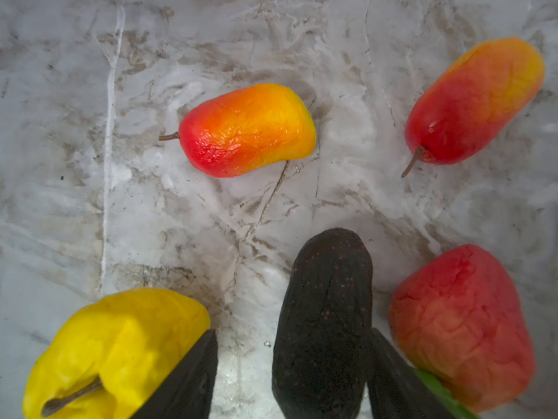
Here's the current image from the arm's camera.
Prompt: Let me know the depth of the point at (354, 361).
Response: Roughly 9.9 centimetres.

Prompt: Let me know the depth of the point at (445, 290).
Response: Roughly 10.6 centimetres.

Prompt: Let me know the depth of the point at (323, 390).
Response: Roughly 9.6 centimetres.

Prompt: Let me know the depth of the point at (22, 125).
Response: Roughly 19.8 centimetres.

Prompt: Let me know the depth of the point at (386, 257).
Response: Roughly 14.4 centimetres.

